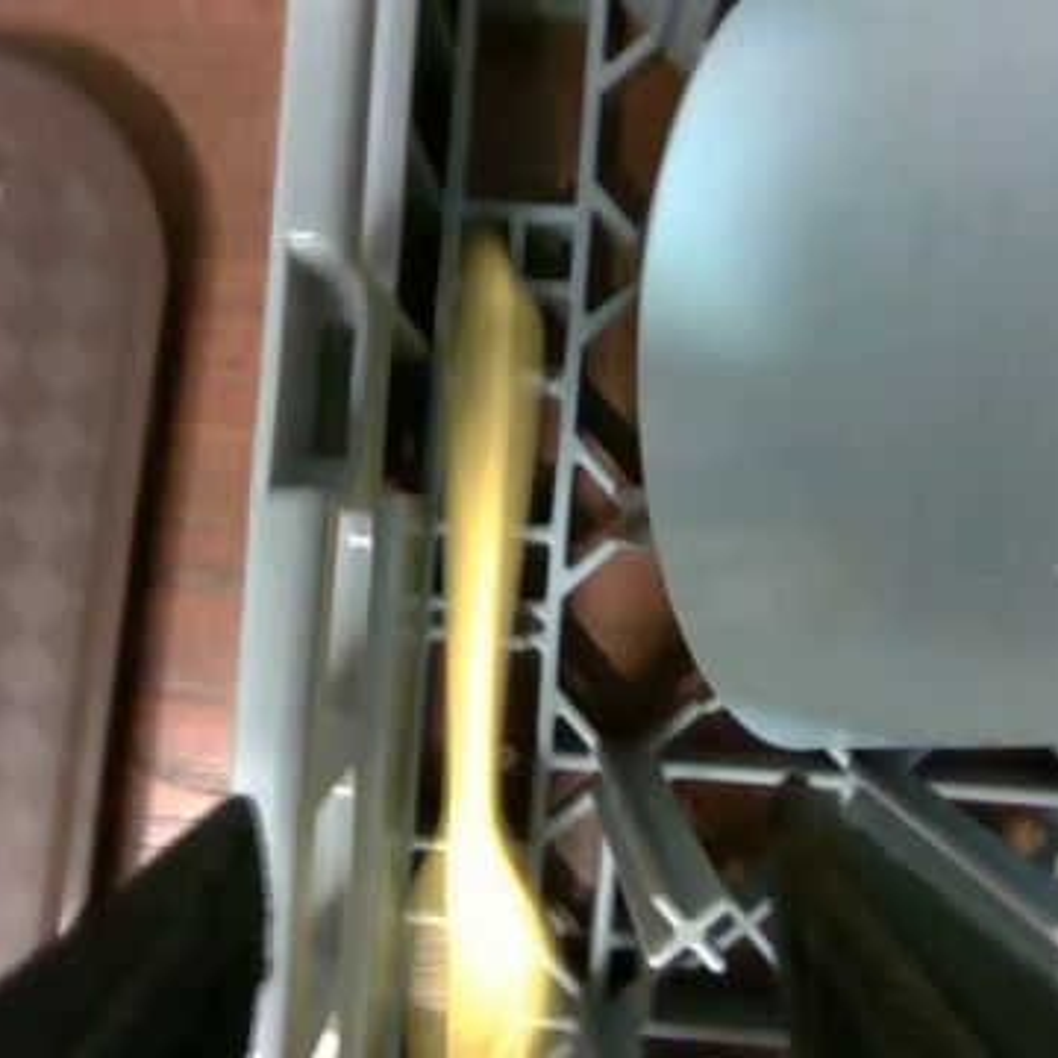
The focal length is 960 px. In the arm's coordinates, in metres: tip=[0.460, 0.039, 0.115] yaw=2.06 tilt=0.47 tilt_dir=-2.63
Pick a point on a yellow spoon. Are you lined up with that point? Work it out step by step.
Yellow spoon: pixel (486, 971)
Where the gripper would land: (507, 711)
Offset right in the picture ≈ -0.004 m
Offset up in the picture ≈ -0.054 m
Picture right, in the arm's axes = (cos(yaw), sin(yaw)) = (cos(2.06), sin(2.06)) = (-0.470, 0.883)
Picture up, in the arm's axes = (-sin(yaw), cos(yaw)) = (-0.883, -0.470)
Move = offset right × picture right + offset up × picture up = -0.004 × (-0.470, 0.883) + (-0.054) × (-0.883, -0.470) = (0.050, 0.022) m
Target = tip + move = (0.460, 0.039) + (0.050, 0.022) = (0.510, 0.061) m
Length of the move = √(0.050² + 0.022²) = 0.055 m
Lined up (within 0.02 m)? 0.055 ≥ 0.02, so no
